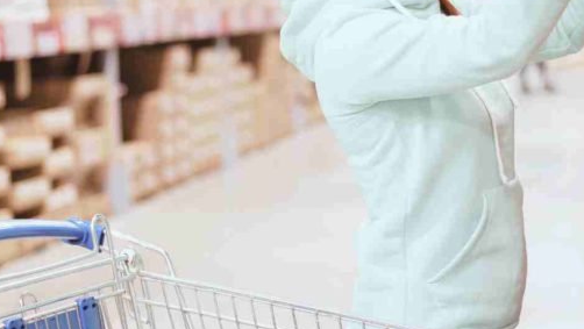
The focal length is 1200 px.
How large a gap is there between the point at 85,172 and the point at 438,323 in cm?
447

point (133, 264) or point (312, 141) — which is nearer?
point (133, 264)

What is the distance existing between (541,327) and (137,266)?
6.97 feet

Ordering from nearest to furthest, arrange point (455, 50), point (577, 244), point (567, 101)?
point (455, 50)
point (577, 244)
point (567, 101)

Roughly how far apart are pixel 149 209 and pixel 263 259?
1.40 metres

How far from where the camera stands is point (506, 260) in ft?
5.69

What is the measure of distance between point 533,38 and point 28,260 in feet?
12.2

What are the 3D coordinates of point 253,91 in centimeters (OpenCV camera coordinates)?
(-26, -49, 807)

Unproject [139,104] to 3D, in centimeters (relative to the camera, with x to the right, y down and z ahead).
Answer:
(-83, -33, 655)

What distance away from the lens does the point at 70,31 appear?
212 inches

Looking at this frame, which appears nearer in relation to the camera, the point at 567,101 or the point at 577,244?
the point at 577,244

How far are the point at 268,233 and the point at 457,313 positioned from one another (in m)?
3.63

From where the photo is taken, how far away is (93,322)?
1.81m

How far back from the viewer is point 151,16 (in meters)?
6.33

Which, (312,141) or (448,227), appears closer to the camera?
(448,227)

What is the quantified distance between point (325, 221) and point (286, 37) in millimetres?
3752

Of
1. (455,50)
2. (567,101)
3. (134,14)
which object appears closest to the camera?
(455,50)

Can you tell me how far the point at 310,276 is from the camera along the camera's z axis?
4.47m

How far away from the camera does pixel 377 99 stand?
65.4 inches

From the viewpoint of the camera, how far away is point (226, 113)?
24.6ft

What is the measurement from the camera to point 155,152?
6508 millimetres

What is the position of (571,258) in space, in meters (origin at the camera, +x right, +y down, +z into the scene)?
(1.10, 0.37, 4.69)

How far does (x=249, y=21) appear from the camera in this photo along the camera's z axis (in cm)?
779
